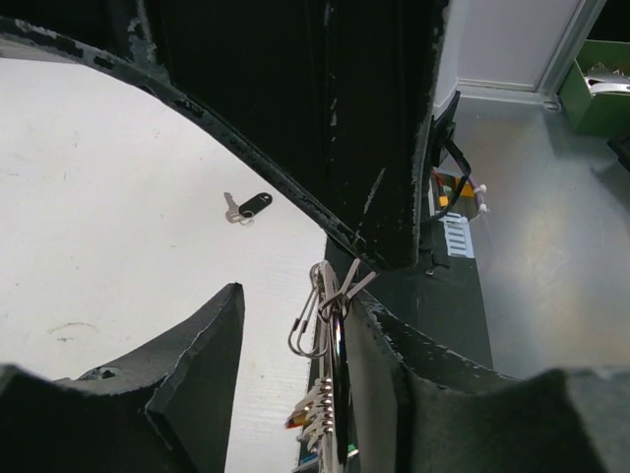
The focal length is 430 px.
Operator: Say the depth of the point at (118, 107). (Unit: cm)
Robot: 64.8 centimetres, roughly.
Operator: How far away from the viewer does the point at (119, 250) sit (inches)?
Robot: That's 18.3 inches.
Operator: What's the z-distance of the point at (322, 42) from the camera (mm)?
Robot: 92 millimetres.
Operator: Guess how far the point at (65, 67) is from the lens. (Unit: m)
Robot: Estimated at 0.723 metres.
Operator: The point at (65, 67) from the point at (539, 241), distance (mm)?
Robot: Somewhere around 789 millimetres.
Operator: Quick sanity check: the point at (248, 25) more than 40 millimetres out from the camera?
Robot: yep
